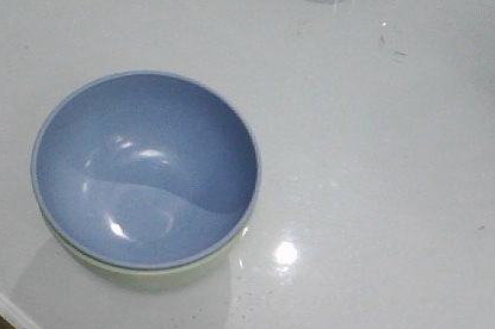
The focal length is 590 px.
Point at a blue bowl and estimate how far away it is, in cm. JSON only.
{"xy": [146, 165], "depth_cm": 40.6}
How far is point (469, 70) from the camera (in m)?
0.527
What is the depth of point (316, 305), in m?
0.388
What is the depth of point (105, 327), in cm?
36.9
